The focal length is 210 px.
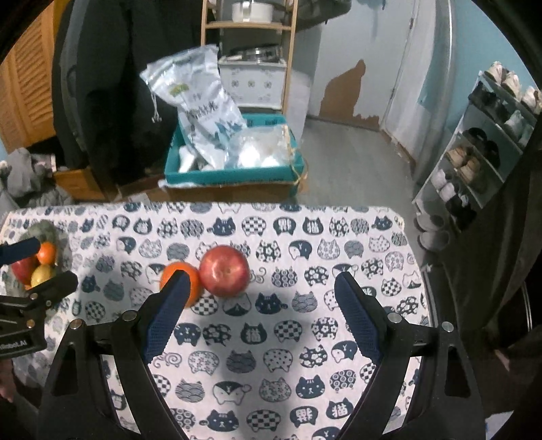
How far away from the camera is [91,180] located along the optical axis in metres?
0.684

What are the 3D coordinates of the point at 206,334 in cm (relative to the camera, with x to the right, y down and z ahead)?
(-7.9, 16.4, 25.6)

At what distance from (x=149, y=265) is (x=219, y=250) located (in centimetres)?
13.4

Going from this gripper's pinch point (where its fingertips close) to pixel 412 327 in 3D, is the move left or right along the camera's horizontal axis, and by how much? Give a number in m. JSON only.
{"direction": "right", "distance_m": 0.062}

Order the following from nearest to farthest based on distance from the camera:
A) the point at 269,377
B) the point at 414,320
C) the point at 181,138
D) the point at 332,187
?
1. the point at 269,377
2. the point at 414,320
3. the point at 181,138
4. the point at 332,187

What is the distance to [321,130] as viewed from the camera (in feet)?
4.574

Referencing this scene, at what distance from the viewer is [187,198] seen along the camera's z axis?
0.525 m

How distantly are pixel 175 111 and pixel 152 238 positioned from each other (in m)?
0.416

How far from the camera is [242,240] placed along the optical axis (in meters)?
0.347

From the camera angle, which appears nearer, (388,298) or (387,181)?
(388,298)

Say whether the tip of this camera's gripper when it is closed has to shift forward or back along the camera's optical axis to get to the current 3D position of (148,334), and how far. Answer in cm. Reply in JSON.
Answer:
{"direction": "back", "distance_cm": 6.7}

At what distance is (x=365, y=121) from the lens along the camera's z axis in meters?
1.471

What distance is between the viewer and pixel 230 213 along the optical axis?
0.360 m

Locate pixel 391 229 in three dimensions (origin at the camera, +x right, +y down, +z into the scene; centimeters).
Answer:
(25.5, 2.0, 35.5)

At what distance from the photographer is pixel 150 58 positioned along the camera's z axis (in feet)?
1.224

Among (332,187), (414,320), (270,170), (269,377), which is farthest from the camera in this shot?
(332,187)

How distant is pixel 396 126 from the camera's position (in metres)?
1.326

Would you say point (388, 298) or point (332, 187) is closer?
point (388, 298)

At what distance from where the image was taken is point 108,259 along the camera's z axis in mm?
280

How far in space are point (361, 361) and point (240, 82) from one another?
0.773 m

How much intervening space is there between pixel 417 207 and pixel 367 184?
1.147 feet

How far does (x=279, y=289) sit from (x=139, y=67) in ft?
2.063

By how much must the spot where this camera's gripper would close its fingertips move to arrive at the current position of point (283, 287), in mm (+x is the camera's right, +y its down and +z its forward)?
(32, 70, 182)

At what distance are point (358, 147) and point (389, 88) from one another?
25.30 inches

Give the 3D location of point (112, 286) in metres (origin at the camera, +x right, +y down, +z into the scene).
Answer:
(-0.241, 0.109, 0.260)

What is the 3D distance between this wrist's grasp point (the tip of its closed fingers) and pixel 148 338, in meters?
0.082

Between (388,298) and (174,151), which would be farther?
(174,151)
